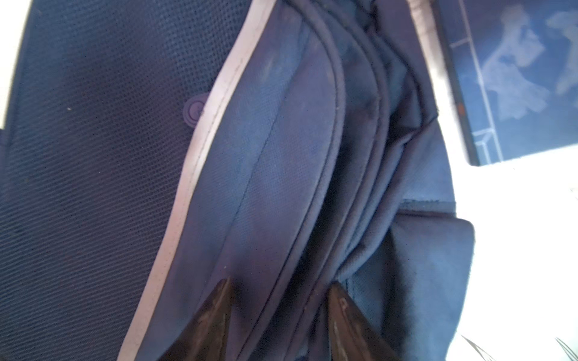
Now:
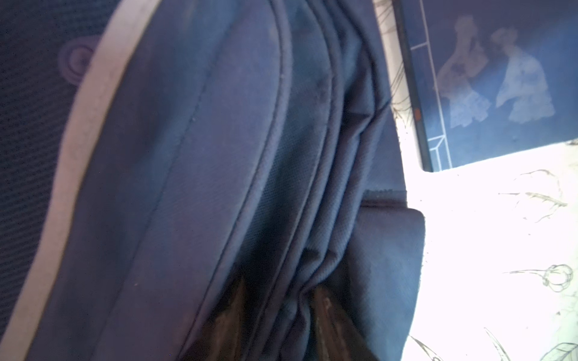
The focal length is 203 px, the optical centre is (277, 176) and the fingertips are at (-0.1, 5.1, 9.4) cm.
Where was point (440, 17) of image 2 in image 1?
[483, 12]
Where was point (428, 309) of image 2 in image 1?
[479, 308]
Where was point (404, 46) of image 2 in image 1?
[444, 45]
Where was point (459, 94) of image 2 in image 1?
[509, 86]
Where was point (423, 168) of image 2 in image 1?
[470, 163]
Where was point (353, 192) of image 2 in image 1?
[393, 193]
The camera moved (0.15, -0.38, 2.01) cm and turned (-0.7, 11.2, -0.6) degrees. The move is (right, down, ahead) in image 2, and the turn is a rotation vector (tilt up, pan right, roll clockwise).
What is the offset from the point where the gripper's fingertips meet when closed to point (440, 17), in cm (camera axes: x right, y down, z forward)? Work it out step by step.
Same point in image 1: (483, 12)
Lens distortion: small
Without the rotation = (483, 12) rotated by (0.7, -11.2, 0.6) degrees = (418, 35)
Shift in x = 418 - 440 = -22 px
Pixels from centre = 418 - 277 = 141 px
Depth = (focal length * move right - pixels from centre * move ahead) / shift = (203 * 0.15 - 141 * 2.01) / (-22) = (30.45 - 283.41) / (-22) = -252.96 / (-22) = 11.5 cm
Right of the camera: about 9.3 cm
Down from the camera: about -8.4 cm
Offset = (right, down, depth) - fingertips = (9.3, -8.4, 11.5) - (-0.1, 5.1, 9.4) = (9.4, -13.5, 2.1) cm
If I closed now, would that point be between the fingertips? no
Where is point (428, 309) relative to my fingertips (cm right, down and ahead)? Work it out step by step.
Same point in image 1: (479, 308)
Lens distortion: small
Without the rotation = (479, 308) rotated by (0.7, -11.2, 0.6) degrees = (410, 287)
Shift in y = 287 - 309 = -22 px
Pixels from centre = 287 - 176 = 111 px
Depth = (focal length * move down - pixels from centre * move ahead) / shift = (203 * (-0.38) - 111 * 2.01) / (-22) = (-77.14 - 223.11) / (-22) = -300.25 / (-22) = 13.6 cm
Right of the camera: about 10.1 cm
Down from the camera: about 8.4 cm
Offset = (right, down, depth) - fingertips = (10.1, 8.4, 13.6) - (-0.1, 5.1, 9.4) = (10.2, 3.3, 4.2) cm
If I closed now, would that point be between the fingertips? no
